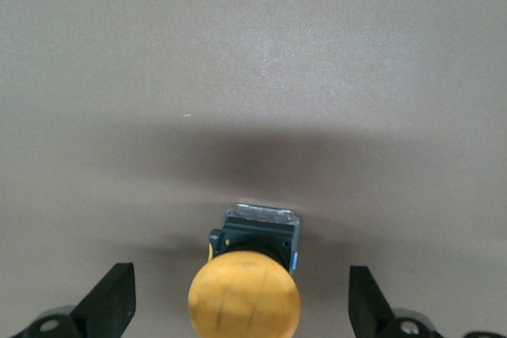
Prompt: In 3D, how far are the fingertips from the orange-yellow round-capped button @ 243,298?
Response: 4 cm

